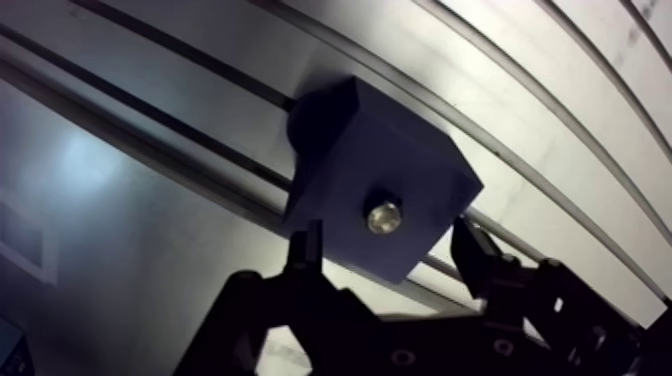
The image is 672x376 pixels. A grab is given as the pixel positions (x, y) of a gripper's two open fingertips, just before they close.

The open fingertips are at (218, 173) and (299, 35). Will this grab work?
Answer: No

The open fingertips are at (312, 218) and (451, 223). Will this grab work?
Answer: Yes

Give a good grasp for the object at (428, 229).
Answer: [[317, 235], [413, 107]]

